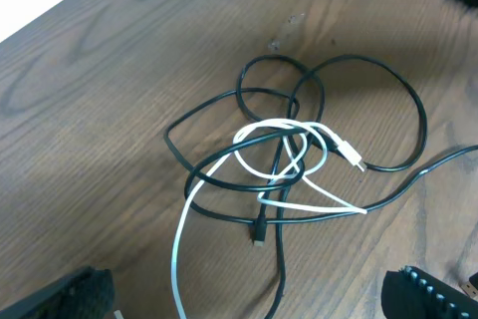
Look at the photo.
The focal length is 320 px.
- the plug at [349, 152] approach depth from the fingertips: 238 mm.
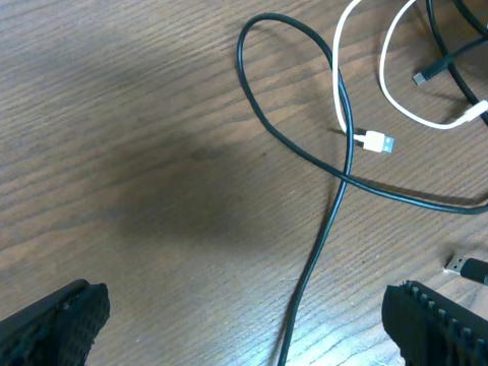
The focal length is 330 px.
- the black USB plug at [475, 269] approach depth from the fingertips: 98 mm.
